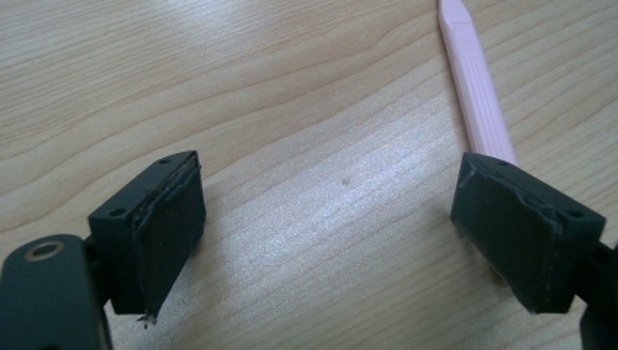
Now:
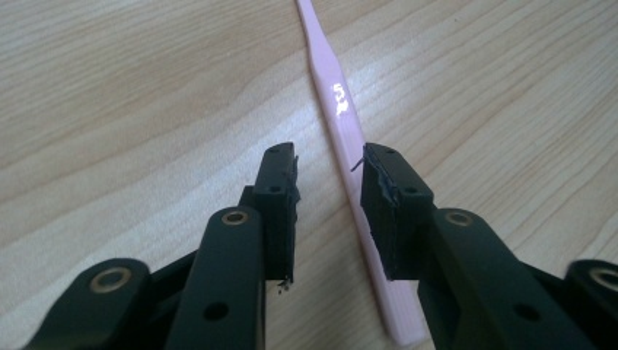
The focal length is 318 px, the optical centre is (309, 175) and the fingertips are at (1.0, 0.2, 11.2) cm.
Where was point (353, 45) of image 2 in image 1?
[486, 7]
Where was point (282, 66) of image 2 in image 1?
[418, 21]
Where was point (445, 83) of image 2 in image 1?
[592, 41]
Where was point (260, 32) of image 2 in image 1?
out of view
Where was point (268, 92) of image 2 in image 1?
[406, 40]
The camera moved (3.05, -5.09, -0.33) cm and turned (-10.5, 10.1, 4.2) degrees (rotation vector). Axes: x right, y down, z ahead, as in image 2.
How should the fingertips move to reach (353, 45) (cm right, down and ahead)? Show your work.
In image 1: (486, 7)
Lens distortion: small
Without the rotation = (486, 7) rotated by (10.5, -10.1, -4.2) degrees = (420, -70)
Disparity in y = -70 - 45 = -115 px
Pixels from centre = -70 - 175 = -245 px
Depth = (focal length · move down - pixels from centre · move ahead) / disparity = (318 · (-5.09) - (-245) · (-0.33)) / (-115) = (-1618.62 - 80.85) / (-115) = -1699.47 / (-115) = 14.8 cm
Right of the camera = (x - centre x) · depth / focal length = (353 - 309) · 14.8 / 318 = 2.0 cm
Down from the camera = (y - centre y) · depth / focal length = (45 - 175) · 14.8 / 318 = -6.1 cm
Offset = (right, down, depth) - fingertips = (2.0, -6.1, 14.8) - (1.0, 0.2, 11.2) = (1.0, -6.3, 3.6) cm
Between the fingers? no
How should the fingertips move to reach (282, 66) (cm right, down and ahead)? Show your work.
In image 1: (418, 21)
Lens distortion: small
Without the rotation = (418, 21) rotated by (10.5, -10.1, -4.2) degrees = (353, -56)
Disparity in y = -56 - 66 = -122 px
Pixels from centre = -56 - 175 = -231 px
Depth = (focal length · move down - pixels from centre · move ahead) / disparity = (318 · (-5.09) - (-231) · (-0.33)) / (-122) = (-1618.62 - 76.23) / (-122) = -1694.85 / (-122) = 13.9 cm
Right of the camera = (x - centre x) · depth / focal length = (282 - 309) · 13.9 / 318 = -1.2 cm
Down from the camera = (y - centre y) · depth / focal length = (66 - 175) · 13.9 / 318 = -4.8 cm
Offset = (right, down, depth) - fingertips = (-1.2, -4.8, 13.9) - (1.0, 0.2, 11.2) = (-2.2, -5.0, 2.7) cm
Between the fingers? no
